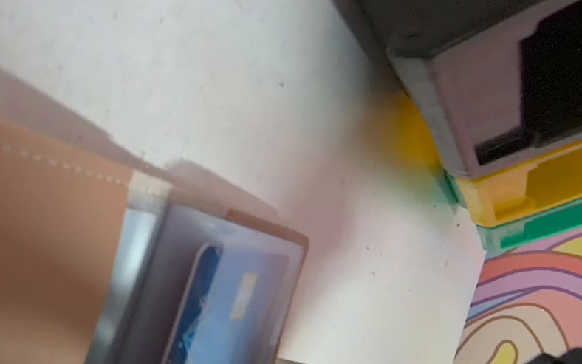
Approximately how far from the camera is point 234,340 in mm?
122

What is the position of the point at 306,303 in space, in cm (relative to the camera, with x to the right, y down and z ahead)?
(0.4, 4.1, 19.9)

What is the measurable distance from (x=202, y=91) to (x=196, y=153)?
1.2cm

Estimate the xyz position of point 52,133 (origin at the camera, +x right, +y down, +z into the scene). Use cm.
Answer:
(-3.5, -0.7, 6.8)

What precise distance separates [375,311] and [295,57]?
0.676ft

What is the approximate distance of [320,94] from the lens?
15.4cm

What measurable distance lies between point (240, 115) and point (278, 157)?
0.084 feet

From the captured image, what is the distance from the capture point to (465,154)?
8.14 inches

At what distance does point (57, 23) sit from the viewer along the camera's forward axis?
6.3 centimetres

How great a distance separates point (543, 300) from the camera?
2.705ft

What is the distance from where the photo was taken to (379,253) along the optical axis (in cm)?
27.8

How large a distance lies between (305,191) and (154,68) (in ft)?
0.282

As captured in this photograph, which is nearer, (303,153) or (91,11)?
(91,11)

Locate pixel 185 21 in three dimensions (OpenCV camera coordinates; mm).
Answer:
(-19, -27, 87)

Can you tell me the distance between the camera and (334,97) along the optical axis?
164 mm

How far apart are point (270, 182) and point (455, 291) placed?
49.6 centimetres

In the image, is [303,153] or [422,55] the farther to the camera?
[303,153]

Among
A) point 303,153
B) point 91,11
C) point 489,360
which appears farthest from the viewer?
point 489,360

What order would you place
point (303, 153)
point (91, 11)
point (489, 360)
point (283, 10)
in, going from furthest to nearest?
1. point (489, 360)
2. point (303, 153)
3. point (283, 10)
4. point (91, 11)

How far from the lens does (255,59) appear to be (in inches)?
4.52

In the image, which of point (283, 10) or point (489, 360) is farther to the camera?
point (489, 360)

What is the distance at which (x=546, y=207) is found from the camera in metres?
0.338

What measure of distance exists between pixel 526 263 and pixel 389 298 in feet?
1.859
